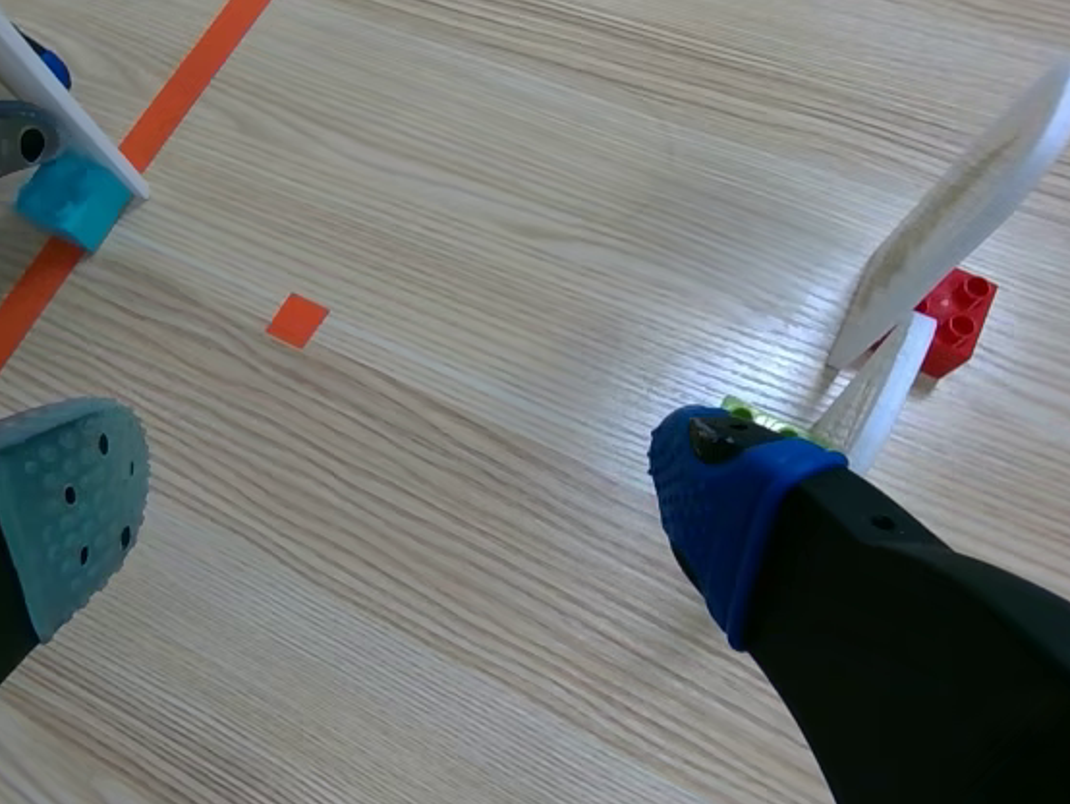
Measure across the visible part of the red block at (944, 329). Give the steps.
True span ≈ 3.8 cm
Edges: (928, 373), (966, 272)
Span in the image = √((966 − 928)² + (373 − 272)²) = 108 px
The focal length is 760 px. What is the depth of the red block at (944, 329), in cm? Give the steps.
Distance from the camera = focal length × true span / span in the image = 760 × 3.8 / 108 = 26.7 cm
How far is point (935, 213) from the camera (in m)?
0.233
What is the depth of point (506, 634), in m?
0.265
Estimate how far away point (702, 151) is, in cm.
32.0
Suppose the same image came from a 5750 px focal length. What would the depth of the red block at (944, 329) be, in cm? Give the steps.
Distance from the camera = focal length × true span / span in the image = 5750 × 3.8 / 108 = 202.3 cm
